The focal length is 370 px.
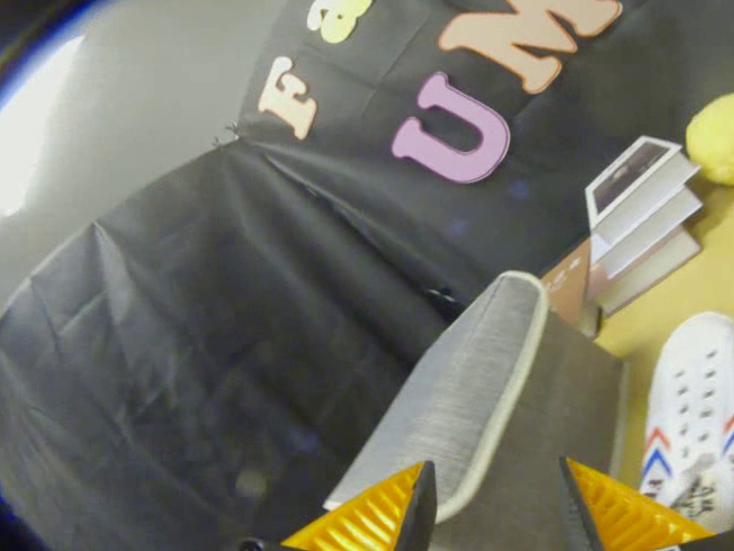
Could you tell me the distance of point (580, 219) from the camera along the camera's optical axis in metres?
0.897

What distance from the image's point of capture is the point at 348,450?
841mm

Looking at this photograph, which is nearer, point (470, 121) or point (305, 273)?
point (470, 121)

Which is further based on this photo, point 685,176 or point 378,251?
point 378,251

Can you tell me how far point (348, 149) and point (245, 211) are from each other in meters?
0.431

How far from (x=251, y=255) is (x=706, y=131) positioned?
3.907ft

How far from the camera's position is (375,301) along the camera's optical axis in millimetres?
1147

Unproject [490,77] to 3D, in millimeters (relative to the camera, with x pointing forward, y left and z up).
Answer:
(817, -262, 617)

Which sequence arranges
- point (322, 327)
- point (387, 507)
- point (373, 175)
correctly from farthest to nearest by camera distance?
point (373, 175)
point (322, 327)
point (387, 507)

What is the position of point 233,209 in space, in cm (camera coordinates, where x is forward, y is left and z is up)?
(128.5, 50.7, 28.2)

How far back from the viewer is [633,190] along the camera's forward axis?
0.366m

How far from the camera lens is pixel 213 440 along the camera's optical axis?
79.6 cm

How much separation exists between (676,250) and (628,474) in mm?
322

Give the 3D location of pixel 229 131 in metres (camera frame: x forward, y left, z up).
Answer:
(1.554, 0.720, 0.777)

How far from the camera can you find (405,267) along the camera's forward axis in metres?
1.252

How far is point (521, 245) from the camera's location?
1.042 metres

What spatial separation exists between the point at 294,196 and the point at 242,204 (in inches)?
7.84

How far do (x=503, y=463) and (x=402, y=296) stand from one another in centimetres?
94.6

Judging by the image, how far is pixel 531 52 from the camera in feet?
2.322

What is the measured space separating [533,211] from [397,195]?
1.472 ft

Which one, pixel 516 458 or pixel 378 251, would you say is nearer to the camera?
pixel 516 458

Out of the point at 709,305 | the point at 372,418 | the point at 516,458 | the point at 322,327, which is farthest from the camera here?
the point at 322,327

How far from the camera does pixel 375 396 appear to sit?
949 millimetres
